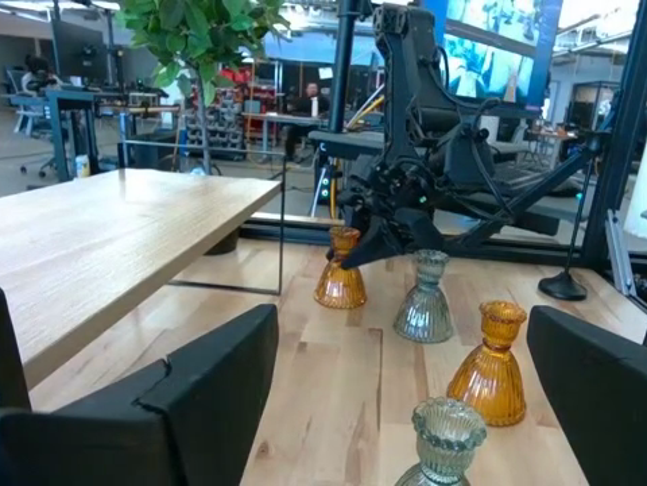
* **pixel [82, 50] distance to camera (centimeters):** 328
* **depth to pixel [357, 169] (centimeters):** 52
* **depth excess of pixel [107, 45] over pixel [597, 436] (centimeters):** 334
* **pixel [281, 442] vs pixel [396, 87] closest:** pixel [281, 442]
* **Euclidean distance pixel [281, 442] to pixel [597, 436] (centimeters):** 29
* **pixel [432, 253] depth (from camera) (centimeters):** 45
